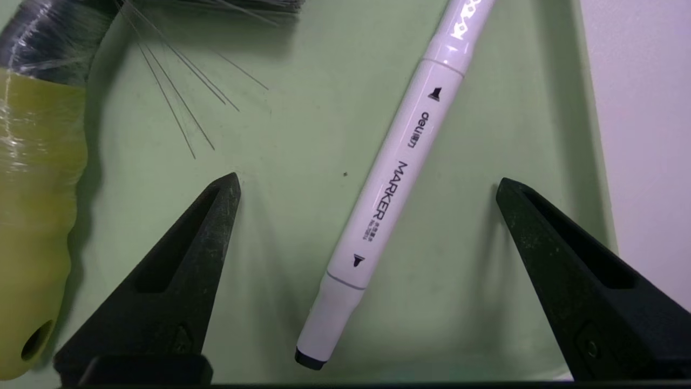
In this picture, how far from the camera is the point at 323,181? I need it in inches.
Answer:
Roughly 5.3 inches from the viewpoint.
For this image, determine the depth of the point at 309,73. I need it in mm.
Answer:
Around 129 millimetres.
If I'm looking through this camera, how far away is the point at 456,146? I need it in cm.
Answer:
Its depth is about 12.9 centimetres.
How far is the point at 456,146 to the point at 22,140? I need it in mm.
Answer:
It's about 145 millimetres.
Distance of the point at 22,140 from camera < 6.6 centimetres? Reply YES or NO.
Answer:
NO
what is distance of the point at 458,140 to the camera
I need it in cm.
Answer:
About 12.8 centimetres.
